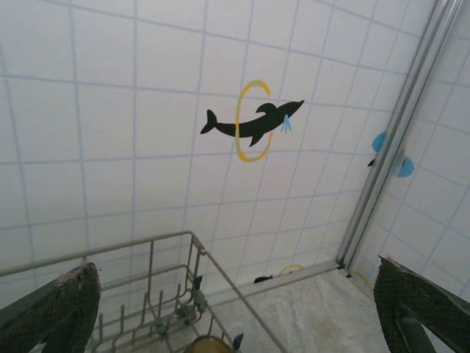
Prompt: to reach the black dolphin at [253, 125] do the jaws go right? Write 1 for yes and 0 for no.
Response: 1

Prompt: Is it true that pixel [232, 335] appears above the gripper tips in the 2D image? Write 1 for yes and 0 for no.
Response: 0.

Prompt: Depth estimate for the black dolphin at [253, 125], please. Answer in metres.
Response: 0.448 meters.

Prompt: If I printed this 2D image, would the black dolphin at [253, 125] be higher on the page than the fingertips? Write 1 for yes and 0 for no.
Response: 1.

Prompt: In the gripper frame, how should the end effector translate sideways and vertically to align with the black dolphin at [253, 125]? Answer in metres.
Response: 0.027 meters to the right and 0.061 meters down.

